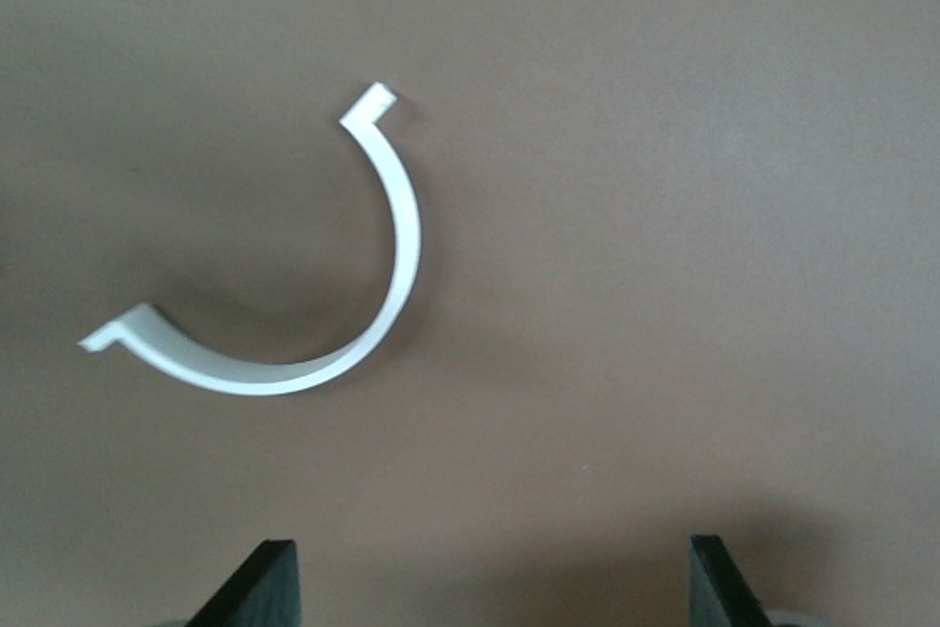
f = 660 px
Q1. how far till the fingertips are even with the white curved strip at x=142, y=329
Roughly is fine. Say it as you would aloud.
A1. Sixteen centimetres.

Q2. For the tool to point directly at the white curved strip at x=142, y=329, does it move up or down in the camera picture?
A2. Up.

Q3. Looking at the image, does the white curved strip at x=142, y=329 sit to the right of the end effector? Return a boolean.
A3. False

